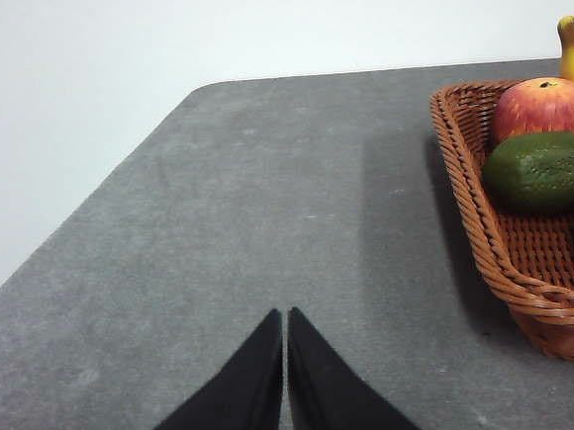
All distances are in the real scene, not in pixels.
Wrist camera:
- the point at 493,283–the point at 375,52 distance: 557 millimetres.
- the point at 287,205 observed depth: 394 millimetres.
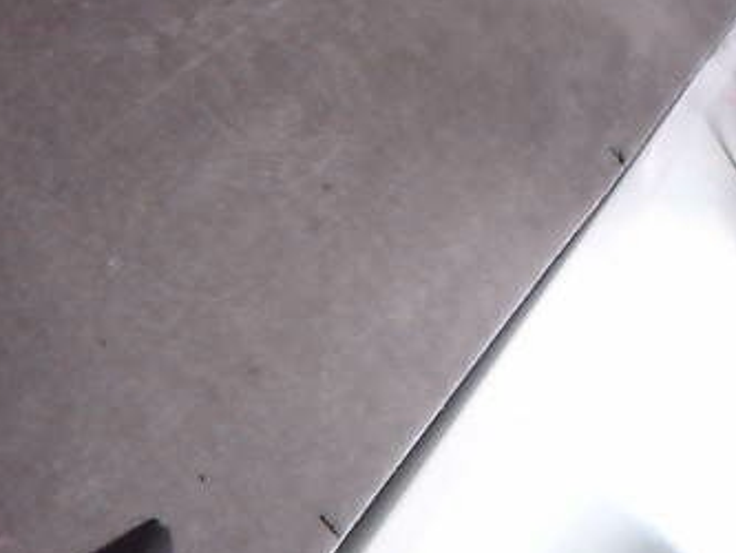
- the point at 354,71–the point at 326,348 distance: 107 millimetres.
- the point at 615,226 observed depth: 434 millimetres.
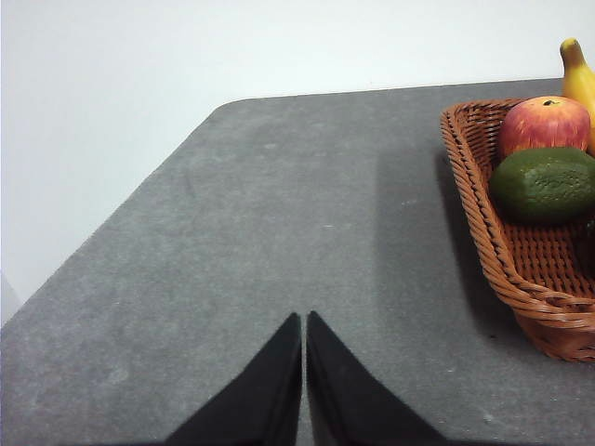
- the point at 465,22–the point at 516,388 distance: 581 millimetres.
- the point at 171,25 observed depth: 698 millimetres.
